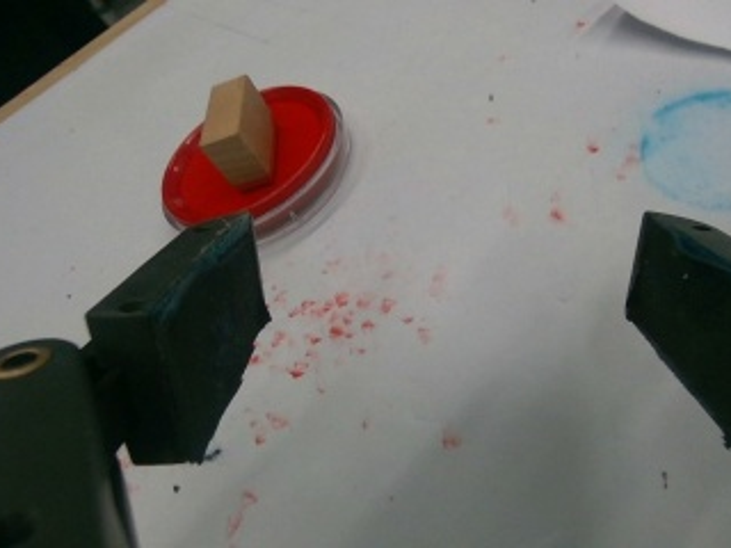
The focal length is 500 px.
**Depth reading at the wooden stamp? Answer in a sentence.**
Along the camera's viewing axis, the wooden stamp is 16.4 cm out.

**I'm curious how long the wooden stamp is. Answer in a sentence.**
Judging from the image, the wooden stamp is about 4.0 cm long.

